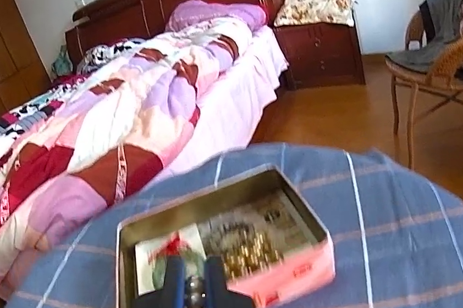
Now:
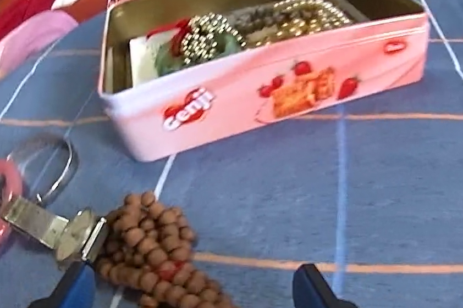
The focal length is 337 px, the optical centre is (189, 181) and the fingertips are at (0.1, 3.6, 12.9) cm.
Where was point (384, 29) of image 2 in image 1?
[293, 263]
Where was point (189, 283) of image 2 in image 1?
out of view
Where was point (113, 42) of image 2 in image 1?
[123, 248]
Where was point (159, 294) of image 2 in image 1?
out of view
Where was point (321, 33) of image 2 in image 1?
[251, 271]
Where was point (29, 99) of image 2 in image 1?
[66, 285]
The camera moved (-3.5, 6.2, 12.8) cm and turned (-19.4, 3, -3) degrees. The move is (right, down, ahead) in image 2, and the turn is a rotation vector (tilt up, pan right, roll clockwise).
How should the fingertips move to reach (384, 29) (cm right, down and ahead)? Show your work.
Same point in image 1: (293, 263)
Lens distortion: too large to triangulate
Estimated depth ≈ 14.4 cm
Right of the camera ≈ 10.4 cm
Down from the camera ≈ -8.1 cm
Offset = (right, down, depth) − fingertips = (10.4, -8.1, 14.4) − (0.1, 3.6, 12.9) = (10.3, -11.7, 1.5) cm
Between the fingers? no
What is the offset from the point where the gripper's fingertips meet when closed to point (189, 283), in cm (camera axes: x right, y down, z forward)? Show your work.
Same point in image 1: out of view, so can't triangulate
Estimated depth ≈ 11.9 cm
Right of the camera = (x − centre x) × depth ÷ focal length = (189 − 189) × 11.9 ÷ 337 = 0.0 cm
Down from the camera = (y − centre y) × depth ÷ focal length = (283 − 181) × 11.9 ÷ 337 = 3.6 cm
Offset = (right, down, depth) − fingertips = (0.0, 3.6, 11.9) − (0.1, 3.6, 12.9) = (-0.1, 0.0, -1.0) cm
Between the fingers? yes
